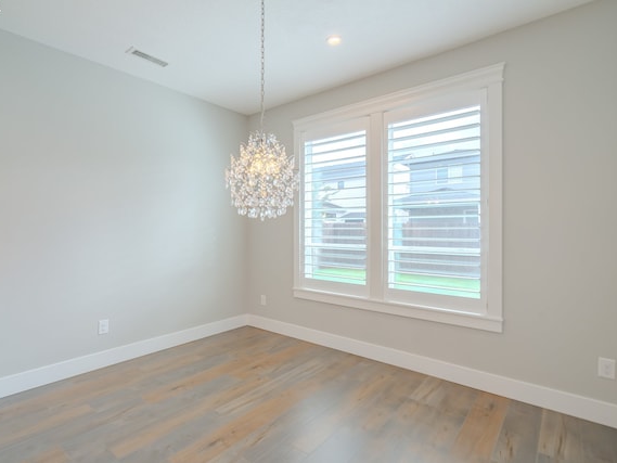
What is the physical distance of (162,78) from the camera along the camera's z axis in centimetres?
333

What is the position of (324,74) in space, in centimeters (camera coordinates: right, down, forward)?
(16, -156, 326)

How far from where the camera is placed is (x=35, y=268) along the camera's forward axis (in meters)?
2.62

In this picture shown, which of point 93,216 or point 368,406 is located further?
point 93,216

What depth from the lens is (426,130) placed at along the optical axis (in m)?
2.95

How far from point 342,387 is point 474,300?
130 centimetres

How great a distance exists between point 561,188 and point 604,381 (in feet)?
4.36

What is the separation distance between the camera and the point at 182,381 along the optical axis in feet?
9.15

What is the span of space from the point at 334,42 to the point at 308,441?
9.63ft

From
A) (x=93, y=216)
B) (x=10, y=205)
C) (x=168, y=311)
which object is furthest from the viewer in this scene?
(x=168, y=311)

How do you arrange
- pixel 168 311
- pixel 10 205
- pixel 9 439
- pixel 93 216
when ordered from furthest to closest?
pixel 168 311, pixel 93 216, pixel 10 205, pixel 9 439

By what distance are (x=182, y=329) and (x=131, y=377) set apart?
920 mm

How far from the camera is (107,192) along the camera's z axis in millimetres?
3077

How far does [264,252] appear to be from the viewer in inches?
169

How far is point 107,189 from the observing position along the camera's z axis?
3077 mm

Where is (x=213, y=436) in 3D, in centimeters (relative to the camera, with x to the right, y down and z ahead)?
(-60, 129, 204)

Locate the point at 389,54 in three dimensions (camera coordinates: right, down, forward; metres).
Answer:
(0.71, -1.56, 2.91)

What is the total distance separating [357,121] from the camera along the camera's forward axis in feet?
11.2

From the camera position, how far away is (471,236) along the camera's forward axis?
274 cm

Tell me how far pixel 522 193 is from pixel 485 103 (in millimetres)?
780

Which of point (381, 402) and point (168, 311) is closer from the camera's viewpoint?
point (381, 402)

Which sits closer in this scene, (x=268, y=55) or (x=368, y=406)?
(x=368, y=406)

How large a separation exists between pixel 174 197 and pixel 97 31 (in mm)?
1645
